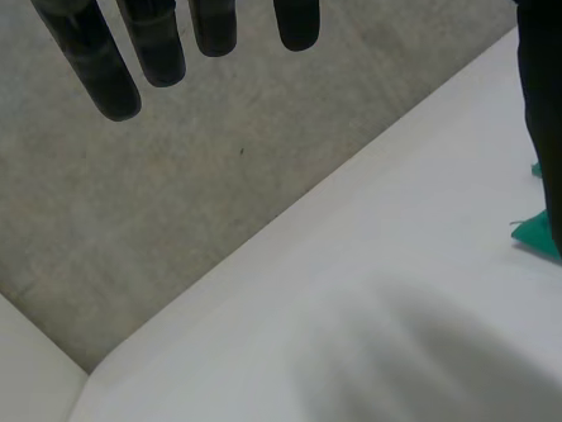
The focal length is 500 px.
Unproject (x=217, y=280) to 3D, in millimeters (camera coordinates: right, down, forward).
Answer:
(-80, 88, 629)

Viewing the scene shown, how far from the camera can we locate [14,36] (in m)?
0.612

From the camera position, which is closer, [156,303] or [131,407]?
[131,407]

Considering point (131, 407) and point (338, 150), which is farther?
point (338, 150)

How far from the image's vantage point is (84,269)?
0.676 meters

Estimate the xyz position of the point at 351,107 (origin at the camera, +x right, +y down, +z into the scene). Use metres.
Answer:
(0.097, -0.142, 0.680)

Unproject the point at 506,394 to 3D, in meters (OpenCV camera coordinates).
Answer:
(0.090, 0.073, 0.189)

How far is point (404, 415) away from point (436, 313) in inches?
2.55

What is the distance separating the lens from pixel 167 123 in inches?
25.73

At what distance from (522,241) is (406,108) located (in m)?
0.459

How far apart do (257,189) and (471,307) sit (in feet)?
1.512

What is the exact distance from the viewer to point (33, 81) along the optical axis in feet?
2.049

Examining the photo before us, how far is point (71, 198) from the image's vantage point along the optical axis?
0.656 metres

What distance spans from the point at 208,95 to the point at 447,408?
0.531 metres

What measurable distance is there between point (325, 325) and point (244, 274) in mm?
244

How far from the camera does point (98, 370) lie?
0.668 metres

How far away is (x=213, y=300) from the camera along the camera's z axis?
22.63 inches

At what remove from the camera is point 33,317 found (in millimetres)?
678

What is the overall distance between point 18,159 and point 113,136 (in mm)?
119

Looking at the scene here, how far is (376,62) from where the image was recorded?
67.2 centimetres

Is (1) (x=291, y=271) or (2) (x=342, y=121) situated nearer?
(1) (x=291, y=271)
